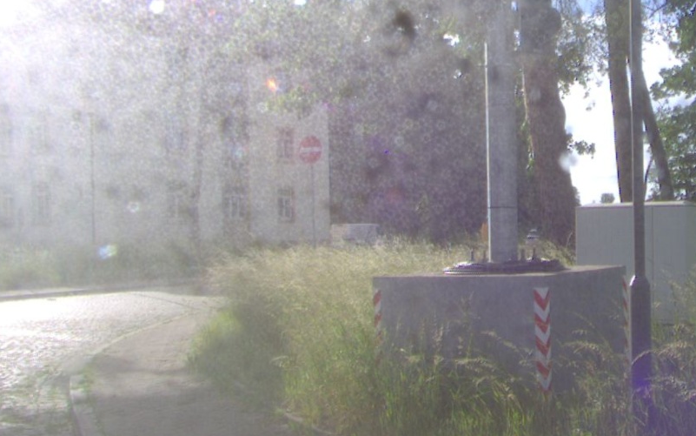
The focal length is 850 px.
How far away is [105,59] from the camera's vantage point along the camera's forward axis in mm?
44676

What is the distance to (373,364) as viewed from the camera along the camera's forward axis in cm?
592

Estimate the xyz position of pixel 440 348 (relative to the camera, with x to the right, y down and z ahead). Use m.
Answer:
(0.63, 0.85, 5.74)

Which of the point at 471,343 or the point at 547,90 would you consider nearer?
the point at 471,343

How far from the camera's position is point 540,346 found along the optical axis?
517 cm

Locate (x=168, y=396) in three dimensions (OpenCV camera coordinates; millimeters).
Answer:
(-1639, 1611, 8392)

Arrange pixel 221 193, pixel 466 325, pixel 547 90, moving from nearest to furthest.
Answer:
pixel 466 325, pixel 547 90, pixel 221 193

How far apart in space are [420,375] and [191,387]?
363cm

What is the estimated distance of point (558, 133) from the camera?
1245cm

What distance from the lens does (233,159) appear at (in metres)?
51.0

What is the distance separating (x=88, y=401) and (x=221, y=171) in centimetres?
4217

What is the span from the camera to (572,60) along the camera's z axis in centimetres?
954

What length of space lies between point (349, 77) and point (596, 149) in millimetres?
7735

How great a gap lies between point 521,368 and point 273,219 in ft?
158

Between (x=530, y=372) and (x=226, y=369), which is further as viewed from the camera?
(x=226, y=369)

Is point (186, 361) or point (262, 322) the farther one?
point (186, 361)

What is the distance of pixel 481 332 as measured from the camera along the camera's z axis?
5.59 meters

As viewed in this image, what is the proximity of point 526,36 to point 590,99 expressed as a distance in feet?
14.6

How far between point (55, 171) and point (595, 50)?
40815 mm

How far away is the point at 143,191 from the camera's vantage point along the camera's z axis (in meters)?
45.9

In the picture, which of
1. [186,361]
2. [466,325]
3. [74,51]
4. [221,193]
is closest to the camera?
[466,325]

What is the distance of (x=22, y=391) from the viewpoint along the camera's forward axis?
985 cm

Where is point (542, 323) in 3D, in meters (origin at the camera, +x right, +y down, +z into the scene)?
(1.25, 0.65, 5.34)
